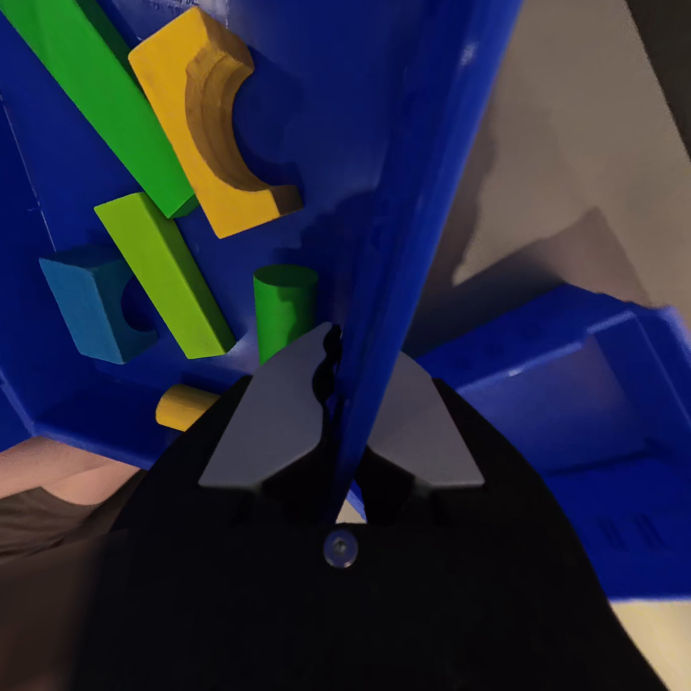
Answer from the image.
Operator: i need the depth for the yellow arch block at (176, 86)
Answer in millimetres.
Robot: roughly 94 mm
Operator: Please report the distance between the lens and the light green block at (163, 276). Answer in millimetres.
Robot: roughly 149 mm
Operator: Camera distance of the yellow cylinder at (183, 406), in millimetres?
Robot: roughly 190 mm
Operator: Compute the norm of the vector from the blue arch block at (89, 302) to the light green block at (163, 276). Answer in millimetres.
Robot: roughly 44 mm
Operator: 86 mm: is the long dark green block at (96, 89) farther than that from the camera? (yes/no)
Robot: yes
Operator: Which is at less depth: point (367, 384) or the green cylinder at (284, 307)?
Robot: point (367, 384)
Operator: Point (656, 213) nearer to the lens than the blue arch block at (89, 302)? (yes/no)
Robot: no
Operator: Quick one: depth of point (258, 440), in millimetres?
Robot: roughly 75 mm
